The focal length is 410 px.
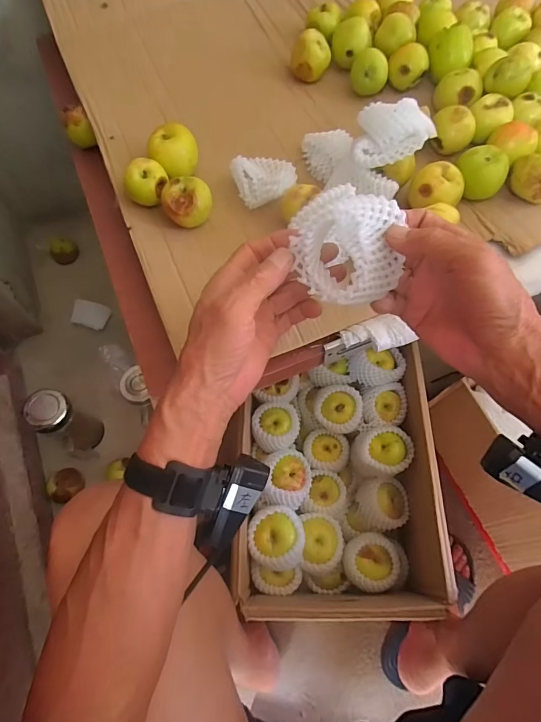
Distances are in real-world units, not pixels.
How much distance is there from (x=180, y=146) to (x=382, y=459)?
51.2 centimetres

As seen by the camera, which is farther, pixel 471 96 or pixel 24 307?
pixel 24 307

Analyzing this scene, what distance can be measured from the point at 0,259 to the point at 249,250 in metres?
0.757

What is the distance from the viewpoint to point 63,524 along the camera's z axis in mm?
354

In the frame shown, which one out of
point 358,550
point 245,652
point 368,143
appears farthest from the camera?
point 358,550

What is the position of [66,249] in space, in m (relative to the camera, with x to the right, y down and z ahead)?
(-0.504, -0.275, 1.012)

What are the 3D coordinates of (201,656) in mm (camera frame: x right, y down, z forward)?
(-61, 265, 367)

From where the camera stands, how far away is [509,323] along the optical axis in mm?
259

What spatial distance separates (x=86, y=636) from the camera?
0.270 m

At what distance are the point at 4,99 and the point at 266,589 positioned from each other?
1.026 metres

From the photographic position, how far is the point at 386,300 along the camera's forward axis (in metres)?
0.328

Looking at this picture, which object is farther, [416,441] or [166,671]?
[416,441]

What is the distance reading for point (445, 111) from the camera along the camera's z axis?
546mm

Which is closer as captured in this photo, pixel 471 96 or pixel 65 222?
pixel 471 96

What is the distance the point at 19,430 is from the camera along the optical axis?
2.569ft

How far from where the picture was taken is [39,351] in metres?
0.921

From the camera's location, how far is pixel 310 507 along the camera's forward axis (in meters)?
0.635

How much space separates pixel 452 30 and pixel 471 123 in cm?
18.9

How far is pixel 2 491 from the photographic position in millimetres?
727

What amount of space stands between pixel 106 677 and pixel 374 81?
2.493 feet

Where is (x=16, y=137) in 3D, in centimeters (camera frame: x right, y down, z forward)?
(-54.6, -48.1, 88.4)

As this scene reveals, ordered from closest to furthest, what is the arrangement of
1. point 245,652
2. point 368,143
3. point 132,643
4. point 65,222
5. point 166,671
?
point 132,643 < point 166,671 < point 368,143 < point 245,652 < point 65,222

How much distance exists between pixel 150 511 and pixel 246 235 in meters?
0.363
